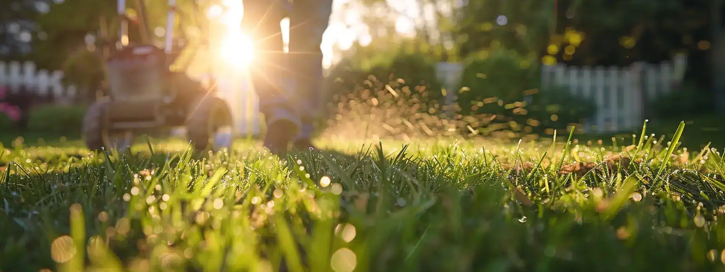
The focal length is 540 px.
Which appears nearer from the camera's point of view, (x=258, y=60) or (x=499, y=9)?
(x=258, y=60)

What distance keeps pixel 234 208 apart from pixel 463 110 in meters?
5.96

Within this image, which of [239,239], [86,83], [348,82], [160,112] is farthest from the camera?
[86,83]

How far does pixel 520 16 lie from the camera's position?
1212cm

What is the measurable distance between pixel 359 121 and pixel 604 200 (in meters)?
4.40

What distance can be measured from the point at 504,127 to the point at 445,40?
33.5 ft

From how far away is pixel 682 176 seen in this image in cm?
163

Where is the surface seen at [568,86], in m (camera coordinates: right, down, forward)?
(3.65, -0.89, 9.69)

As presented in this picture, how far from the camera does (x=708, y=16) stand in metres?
11.8

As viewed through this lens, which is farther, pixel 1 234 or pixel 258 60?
pixel 258 60

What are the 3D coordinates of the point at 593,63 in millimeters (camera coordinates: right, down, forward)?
(5401, -1703, 12740)

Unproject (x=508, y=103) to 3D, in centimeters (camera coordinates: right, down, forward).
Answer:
(199, -45, 743)

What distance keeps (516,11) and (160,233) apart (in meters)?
12.2

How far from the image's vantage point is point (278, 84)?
2.97m

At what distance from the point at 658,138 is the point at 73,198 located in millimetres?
4744

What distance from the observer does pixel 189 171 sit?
1449 millimetres

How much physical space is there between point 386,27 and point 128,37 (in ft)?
45.4

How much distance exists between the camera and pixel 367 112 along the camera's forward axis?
518 cm

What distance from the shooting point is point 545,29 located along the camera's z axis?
11.9 m

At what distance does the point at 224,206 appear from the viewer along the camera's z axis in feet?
3.61

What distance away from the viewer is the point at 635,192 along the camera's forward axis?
1475 millimetres

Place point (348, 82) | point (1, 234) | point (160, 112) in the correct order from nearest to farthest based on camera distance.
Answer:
point (1, 234) < point (160, 112) < point (348, 82)

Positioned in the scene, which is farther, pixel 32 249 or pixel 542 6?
pixel 542 6
